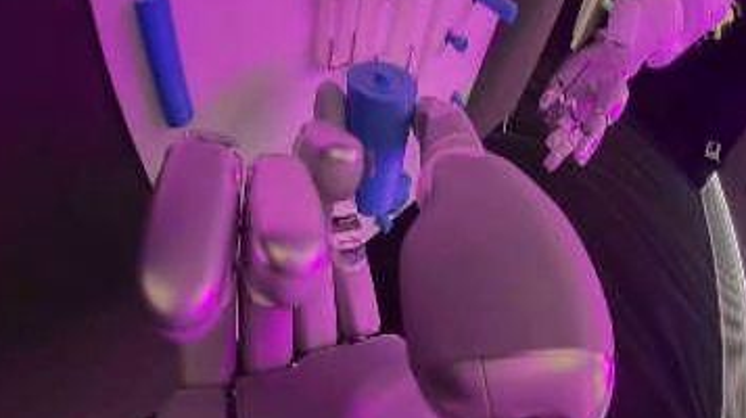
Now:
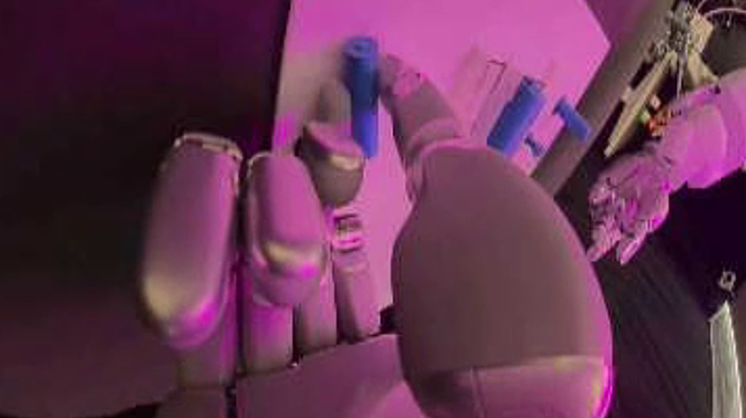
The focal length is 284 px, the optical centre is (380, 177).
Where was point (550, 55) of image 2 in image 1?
out of view
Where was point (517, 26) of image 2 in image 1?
out of view
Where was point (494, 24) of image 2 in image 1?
out of view
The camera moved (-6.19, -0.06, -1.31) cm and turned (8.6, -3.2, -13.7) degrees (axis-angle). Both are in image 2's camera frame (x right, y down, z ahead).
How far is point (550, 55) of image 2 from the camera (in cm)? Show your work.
Match in image 1: out of view, so can't triangulate
Depth by eye ≈ 23.0 cm
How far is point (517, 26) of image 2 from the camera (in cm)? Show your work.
Match in image 1: out of view, so can't triangulate
Depth by eye ≈ 17.9 cm
